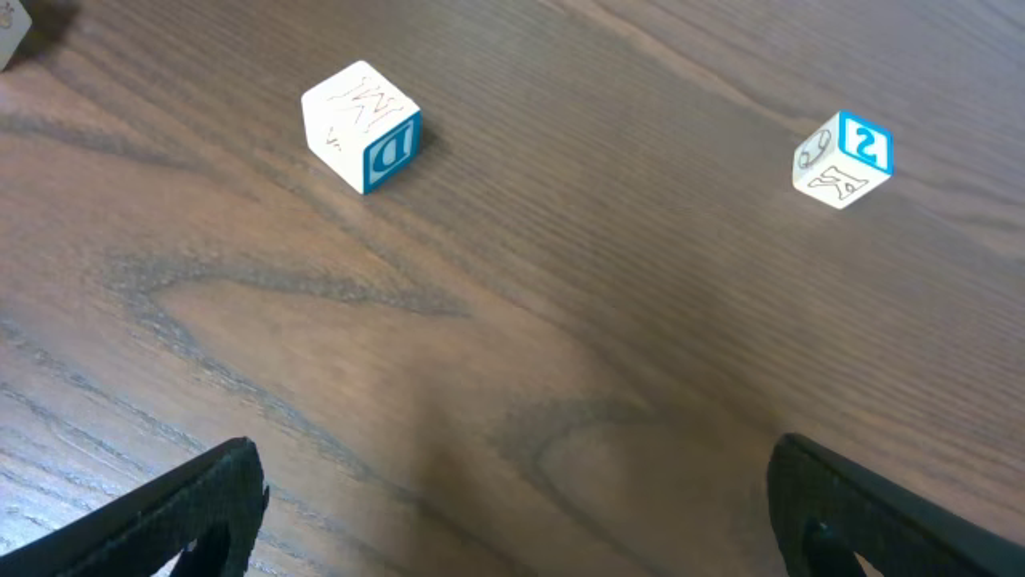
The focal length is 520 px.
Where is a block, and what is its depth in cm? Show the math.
Pixel: (361, 117)
Edge pixels: (319, 83), (403, 167)
Size in pixels = sqrt((403 - 319)^2 + (167 - 83)^2) = 119 px
True size ≈ 4.2 cm
Distance = focal length * true size / size in pixels = 520 * 4.2 / 119 = 18.4 cm
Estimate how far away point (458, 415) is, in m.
0.177
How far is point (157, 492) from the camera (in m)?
0.072
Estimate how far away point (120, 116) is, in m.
0.191
